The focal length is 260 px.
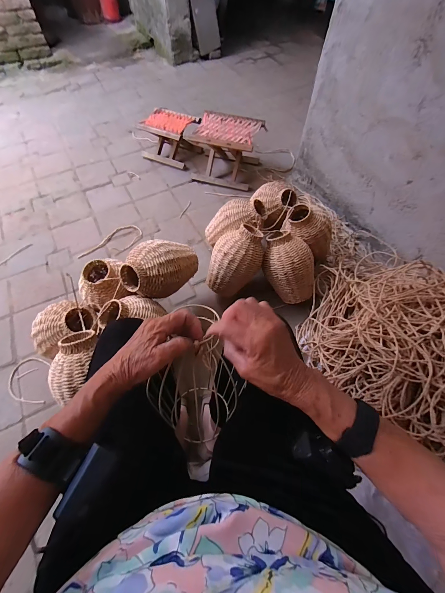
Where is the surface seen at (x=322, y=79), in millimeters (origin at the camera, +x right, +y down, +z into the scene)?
(407, -880, 1066)

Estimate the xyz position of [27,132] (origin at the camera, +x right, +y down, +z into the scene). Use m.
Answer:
(-1.292, -1.087, 1.735)

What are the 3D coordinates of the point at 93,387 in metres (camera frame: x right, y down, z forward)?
(-0.144, 0.101, 0.292)

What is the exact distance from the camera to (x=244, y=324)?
1.010 feet

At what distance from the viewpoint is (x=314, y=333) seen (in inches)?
36.24

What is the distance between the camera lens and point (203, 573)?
21.2 cm

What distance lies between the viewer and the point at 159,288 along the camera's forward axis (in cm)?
76.0

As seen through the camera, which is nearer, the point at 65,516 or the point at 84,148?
the point at 65,516

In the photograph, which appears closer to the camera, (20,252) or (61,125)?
(20,252)

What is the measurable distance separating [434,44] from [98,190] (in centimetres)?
145.5

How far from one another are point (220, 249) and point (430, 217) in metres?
0.754

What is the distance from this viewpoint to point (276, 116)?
1.830m

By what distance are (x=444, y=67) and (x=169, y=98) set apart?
6.060 feet

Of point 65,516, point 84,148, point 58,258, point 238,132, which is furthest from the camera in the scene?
point 84,148

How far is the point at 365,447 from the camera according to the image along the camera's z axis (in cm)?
27.8

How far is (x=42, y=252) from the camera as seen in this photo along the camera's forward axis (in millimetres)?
1169

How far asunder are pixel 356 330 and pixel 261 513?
2.017ft

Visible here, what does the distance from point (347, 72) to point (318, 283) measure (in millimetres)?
774

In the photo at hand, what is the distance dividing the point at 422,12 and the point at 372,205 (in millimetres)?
561

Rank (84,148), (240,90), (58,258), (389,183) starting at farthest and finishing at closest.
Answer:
1. (240,90)
2. (84,148)
3. (58,258)
4. (389,183)

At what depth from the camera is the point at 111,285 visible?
2.573 feet

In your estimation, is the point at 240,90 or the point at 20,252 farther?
the point at 240,90

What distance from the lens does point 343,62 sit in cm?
95.5
